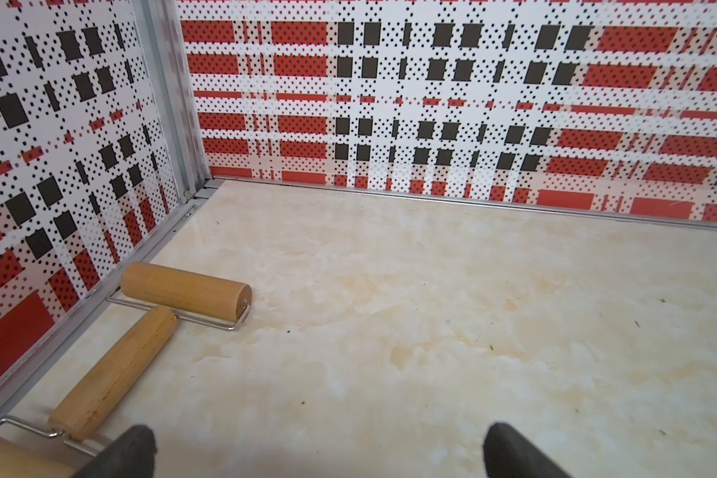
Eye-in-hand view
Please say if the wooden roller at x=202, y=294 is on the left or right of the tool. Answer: left
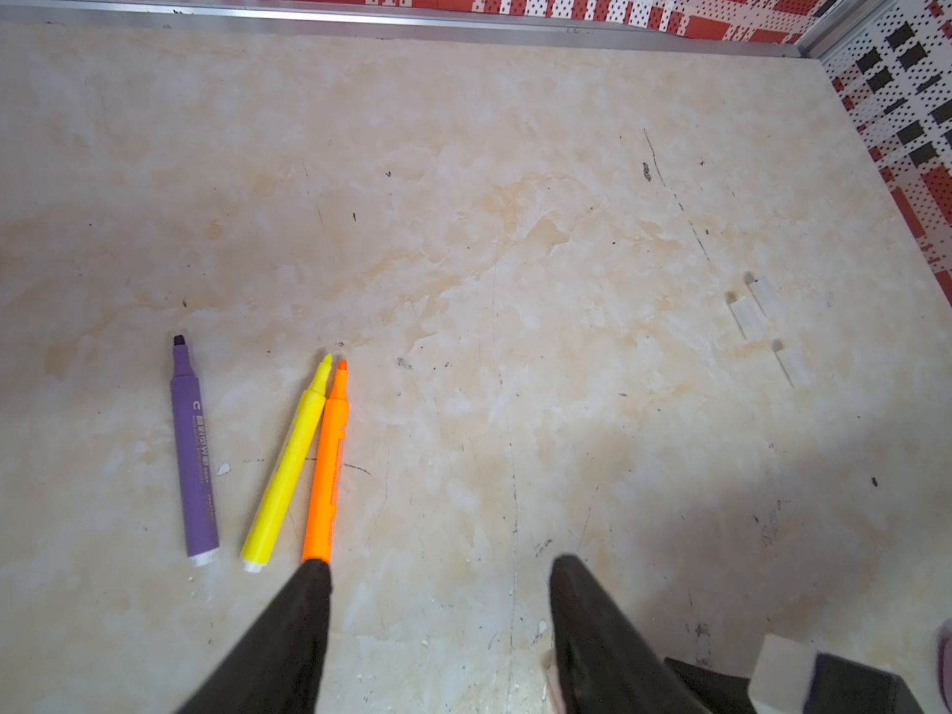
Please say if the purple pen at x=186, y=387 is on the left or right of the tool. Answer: left
